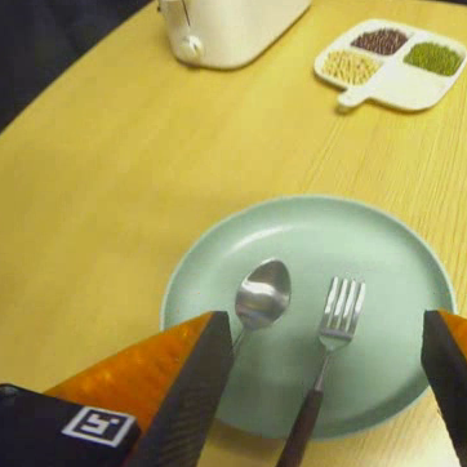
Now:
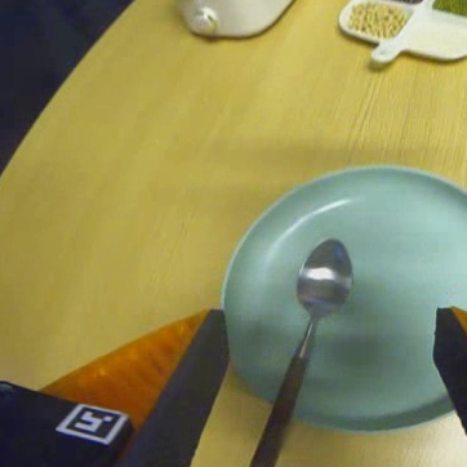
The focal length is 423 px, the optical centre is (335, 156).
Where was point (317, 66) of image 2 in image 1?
[287, 104]
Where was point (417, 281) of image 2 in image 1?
[352, 306]
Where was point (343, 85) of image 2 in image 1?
[309, 124]
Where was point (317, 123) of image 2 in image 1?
[279, 155]
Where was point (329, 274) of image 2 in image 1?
[268, 289]
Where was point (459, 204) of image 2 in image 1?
[402, 240]
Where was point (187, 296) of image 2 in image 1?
[131, 300]
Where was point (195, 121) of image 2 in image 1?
[165, 142]
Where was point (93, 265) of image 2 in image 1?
[47, 262]
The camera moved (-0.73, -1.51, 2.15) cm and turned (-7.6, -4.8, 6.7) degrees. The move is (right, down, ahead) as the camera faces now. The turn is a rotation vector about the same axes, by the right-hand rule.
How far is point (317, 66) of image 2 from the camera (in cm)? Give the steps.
In image 1: (287, 104)
Lens distortion: too large to triangulate
Depth ≈ 42.1 cm
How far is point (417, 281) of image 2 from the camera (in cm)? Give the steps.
In image 1: (352, 306)
Lens distortion: too large to triangulate
Depth ≈ 26.2 cm
